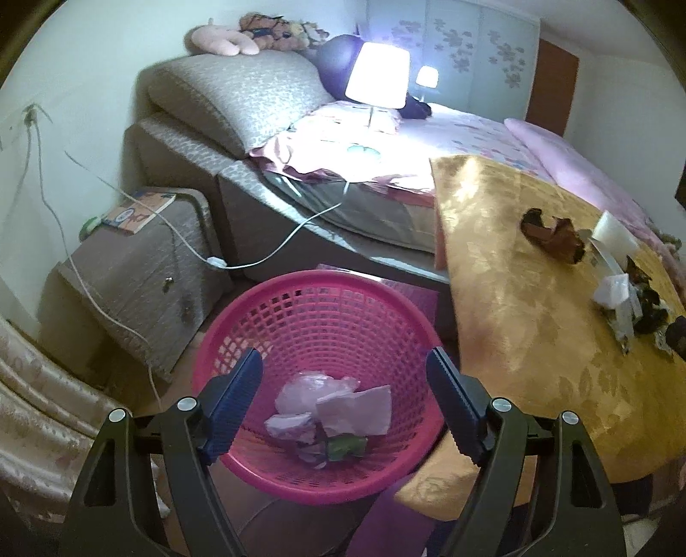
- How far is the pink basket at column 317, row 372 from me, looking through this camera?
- About 33.8 centimetres from the camera.
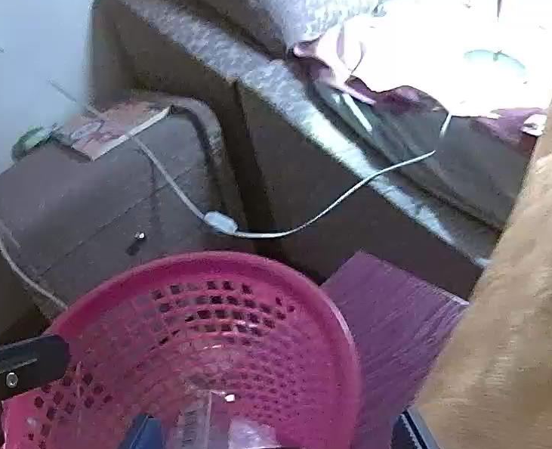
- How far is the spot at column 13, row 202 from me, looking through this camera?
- About 75.0 centimetres from the camera.
